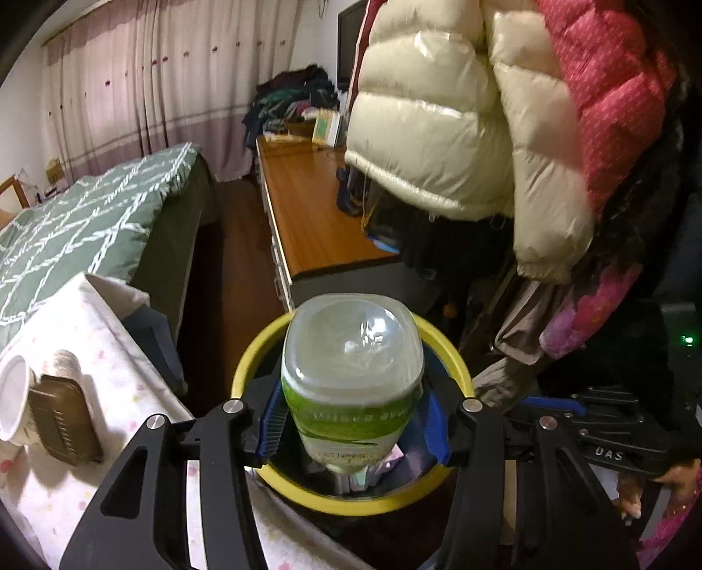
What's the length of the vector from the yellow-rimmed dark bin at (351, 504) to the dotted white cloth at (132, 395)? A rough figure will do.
About 19 cm.
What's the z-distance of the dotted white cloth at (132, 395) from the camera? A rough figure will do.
About 15 cm.
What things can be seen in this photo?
There is a bed, curtains, a wooden-topped desk, hanging jackets, a pile of clothes, a cloth with cups on it, a bin, and a clear and green container between black gripper jaws.
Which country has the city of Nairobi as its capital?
Nairobi is the capital of Kenya.
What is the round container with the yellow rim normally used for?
Holding rubbish
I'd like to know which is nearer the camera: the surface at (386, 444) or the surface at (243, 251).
The surface at (386, 444).
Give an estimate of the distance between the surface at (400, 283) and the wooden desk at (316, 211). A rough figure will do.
About 31 cm.
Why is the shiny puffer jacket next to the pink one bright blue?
It isn't blue; it's cream.
